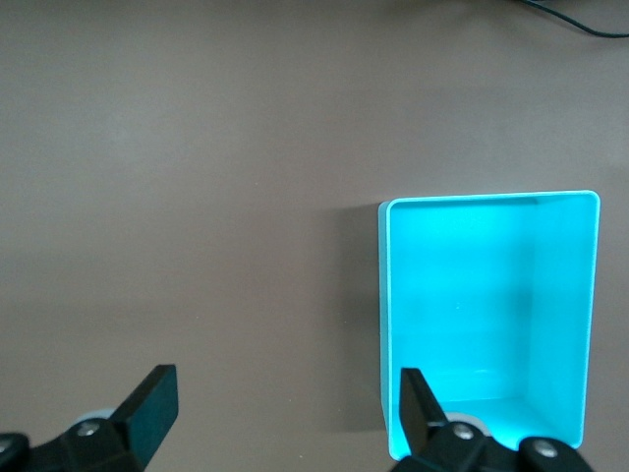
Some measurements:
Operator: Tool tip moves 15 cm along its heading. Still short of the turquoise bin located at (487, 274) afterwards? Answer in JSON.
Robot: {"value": true}
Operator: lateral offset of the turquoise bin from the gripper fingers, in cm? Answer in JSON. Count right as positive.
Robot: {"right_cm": 25.6}
